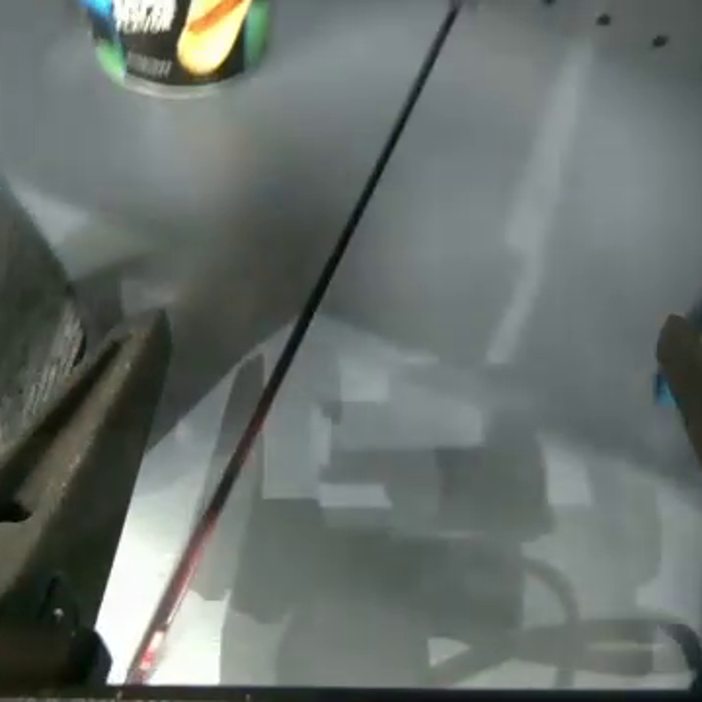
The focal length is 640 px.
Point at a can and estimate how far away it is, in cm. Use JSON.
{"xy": [174, 45], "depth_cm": 22.5}
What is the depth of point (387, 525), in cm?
18.4
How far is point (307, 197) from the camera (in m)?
0.23
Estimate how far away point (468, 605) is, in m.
0.18
